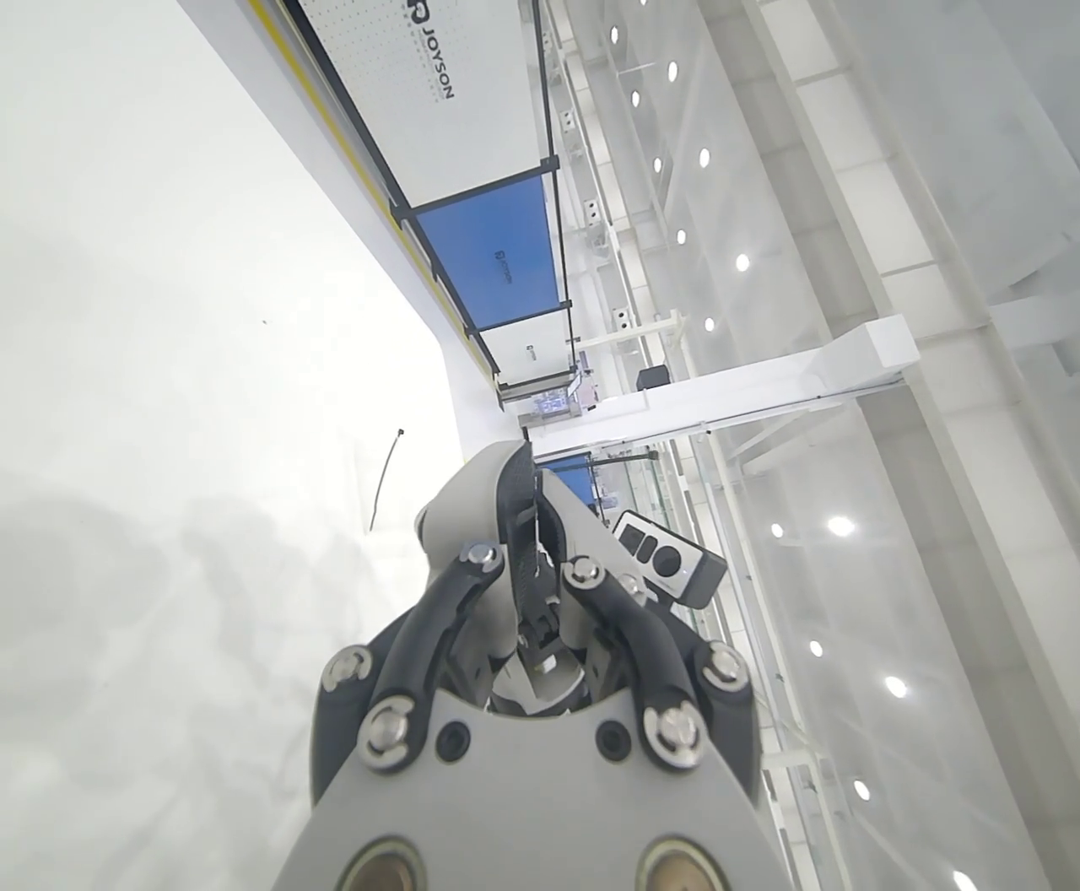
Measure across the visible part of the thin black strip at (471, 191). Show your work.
Physical span ≈ 76.5 cm
Edge pixels: (396, 217), (559, 161)
Apparent span = √((559 − 396)² + (217 − 161)²) = 172 px
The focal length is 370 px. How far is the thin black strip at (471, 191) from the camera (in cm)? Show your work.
Depth = focal length × physical span ÷ apparent span = 370 × 76.5 ÷ 172 = 164.6 cm
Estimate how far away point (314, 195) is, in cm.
37.8
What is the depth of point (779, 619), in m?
3.998
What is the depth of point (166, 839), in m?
0.162
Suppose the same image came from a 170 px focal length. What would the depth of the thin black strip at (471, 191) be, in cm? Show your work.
Depth = focal length × physical span ÷ apparent span = 170 × 76.5 ÷ 172 = 75.6 cm
